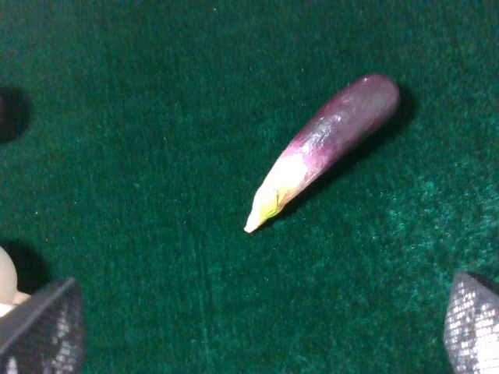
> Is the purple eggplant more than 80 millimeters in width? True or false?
false
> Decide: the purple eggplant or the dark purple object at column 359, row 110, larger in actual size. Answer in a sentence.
The purple eggplant is physically larger.
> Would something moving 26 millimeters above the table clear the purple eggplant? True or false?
false
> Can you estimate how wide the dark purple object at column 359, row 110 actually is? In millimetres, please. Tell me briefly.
roughly 42 millimeters
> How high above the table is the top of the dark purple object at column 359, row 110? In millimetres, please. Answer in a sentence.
It reaches 42 millimeters.
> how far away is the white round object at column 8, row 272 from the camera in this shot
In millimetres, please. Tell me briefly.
Somewhere near 423 millimeters.
